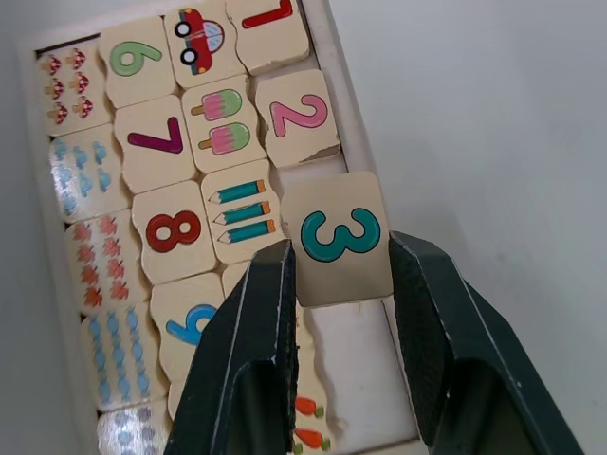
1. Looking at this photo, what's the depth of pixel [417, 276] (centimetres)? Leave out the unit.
7.7
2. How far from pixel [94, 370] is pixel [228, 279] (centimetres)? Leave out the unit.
6.3
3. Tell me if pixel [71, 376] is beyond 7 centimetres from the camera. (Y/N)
Y
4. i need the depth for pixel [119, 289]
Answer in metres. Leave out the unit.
0.140
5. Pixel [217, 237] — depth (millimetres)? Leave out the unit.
138
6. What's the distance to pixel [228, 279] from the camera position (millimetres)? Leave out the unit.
136
